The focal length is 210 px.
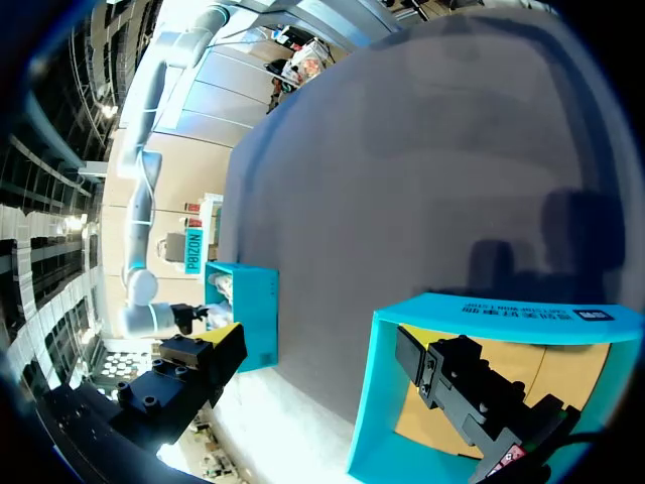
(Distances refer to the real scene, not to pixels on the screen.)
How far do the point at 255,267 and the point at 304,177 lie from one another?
317mm

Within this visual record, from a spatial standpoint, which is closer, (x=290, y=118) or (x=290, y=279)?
(x=290, y=279)

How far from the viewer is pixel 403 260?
32.7 centimetres

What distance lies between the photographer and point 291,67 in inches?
74.39

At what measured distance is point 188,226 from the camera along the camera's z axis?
1617 millimetres

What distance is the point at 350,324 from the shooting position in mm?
397

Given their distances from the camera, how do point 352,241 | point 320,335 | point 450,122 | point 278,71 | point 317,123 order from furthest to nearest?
point 278,71 → point 317,123 → point 320,335 → point 352,241 → point 450,122

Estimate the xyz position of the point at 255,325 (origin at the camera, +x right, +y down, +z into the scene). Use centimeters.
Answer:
(-17.9, 21.4, 54.0)

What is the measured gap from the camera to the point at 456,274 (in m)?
0.260

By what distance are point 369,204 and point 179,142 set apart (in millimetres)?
2285

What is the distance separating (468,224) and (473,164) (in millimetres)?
92

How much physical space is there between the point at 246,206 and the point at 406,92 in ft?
2.301

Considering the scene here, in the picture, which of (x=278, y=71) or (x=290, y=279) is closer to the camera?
(x=290, y=279)

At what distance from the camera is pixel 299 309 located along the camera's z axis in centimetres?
51.6

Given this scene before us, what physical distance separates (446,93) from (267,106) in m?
2.809

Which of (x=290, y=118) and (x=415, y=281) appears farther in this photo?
(x=290, y=118)

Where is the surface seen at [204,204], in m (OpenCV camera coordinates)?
(-1.090, -0.402, 1.755)

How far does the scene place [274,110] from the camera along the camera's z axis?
0.726 metres

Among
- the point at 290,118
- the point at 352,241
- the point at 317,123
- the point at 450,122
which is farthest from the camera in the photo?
the point at 290,118

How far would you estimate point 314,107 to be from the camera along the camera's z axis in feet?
1.741

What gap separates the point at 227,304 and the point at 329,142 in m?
0.636

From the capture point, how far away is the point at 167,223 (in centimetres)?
187.5

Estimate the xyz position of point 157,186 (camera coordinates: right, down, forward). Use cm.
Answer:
(-170.2, -63.9, 167.9)
